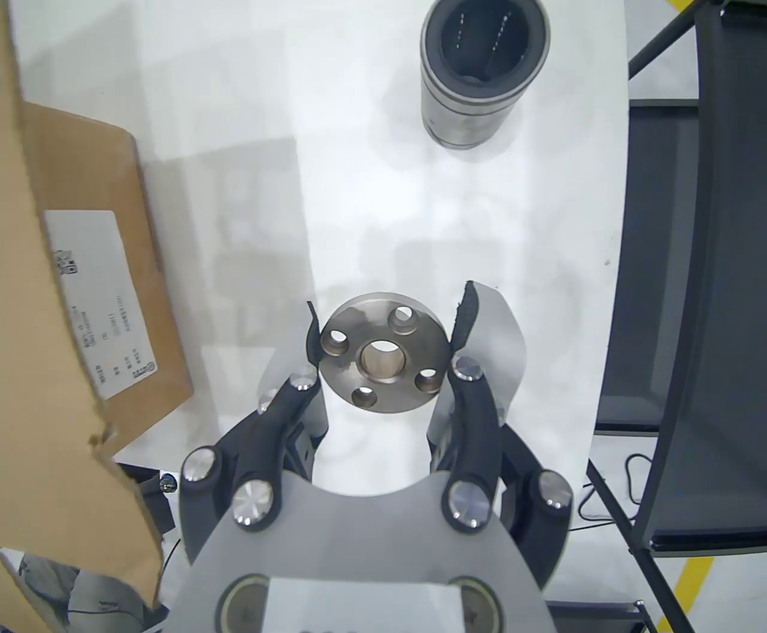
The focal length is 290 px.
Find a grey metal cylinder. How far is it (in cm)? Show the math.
Location: (483, 51)
Edge pixels: (421, 74), (536, 74)
Size in the image = 536 - 421 = 115 px
Physical size ≈ 4.6 cm
Distance from the camera = focal length * physical size / size in the image = 290 * 4.6 / 115 = 11.6 cm
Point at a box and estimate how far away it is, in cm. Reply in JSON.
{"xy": [110, 381], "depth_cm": 18.9}
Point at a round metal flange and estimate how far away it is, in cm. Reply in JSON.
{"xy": [403, 339], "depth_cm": 10.9}
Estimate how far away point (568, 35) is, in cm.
14.9
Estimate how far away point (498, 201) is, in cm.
18.1
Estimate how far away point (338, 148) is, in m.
0.191
